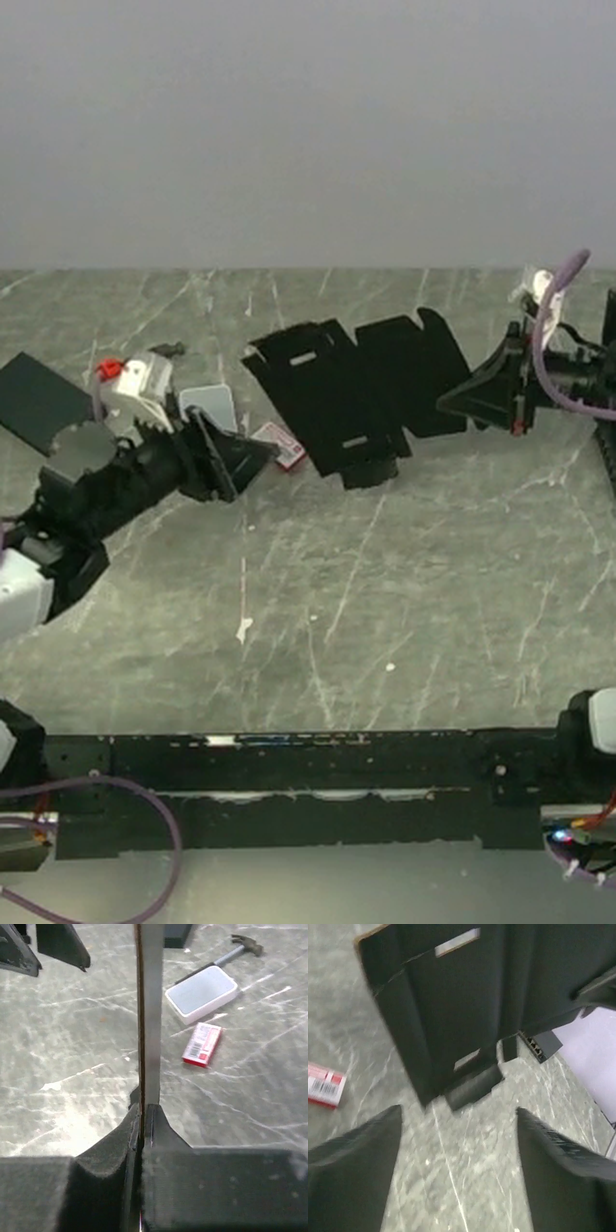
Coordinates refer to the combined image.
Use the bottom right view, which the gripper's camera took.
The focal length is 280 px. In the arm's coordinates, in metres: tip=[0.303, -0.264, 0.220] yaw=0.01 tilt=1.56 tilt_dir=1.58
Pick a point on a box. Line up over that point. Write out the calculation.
Box: at (468, 1008)
Where the gripper would land: (351, 1198)
Offset right in the image ~ 0.002 m
Offset up in the image ~ 0.089 m
Image right, in the arm's axes = (cos(yaw), sin(yaw)) = (cos(0.01), sin(0.01)) = (1.000, 0.010)
Image up, in the arm's axes = (-sin(yaw), cos(yaw)) = (-0.010, 1.000)
Move = offset right * image right + offset up * image up = 0.002 * (1.000, 0.010) + 0.089 * (-0.010, 1.000) = (0.001, 0.089) m
New position = tip + move = (0.303, -0.264) + (0.001, 0.089) = (0.304, -0.175) m
Length of the move = sqrt(0.001**2 + 0.089**2) = 0.089 m
Lined up already (within 0.02 m)? 0.089 >= 0.02, so no
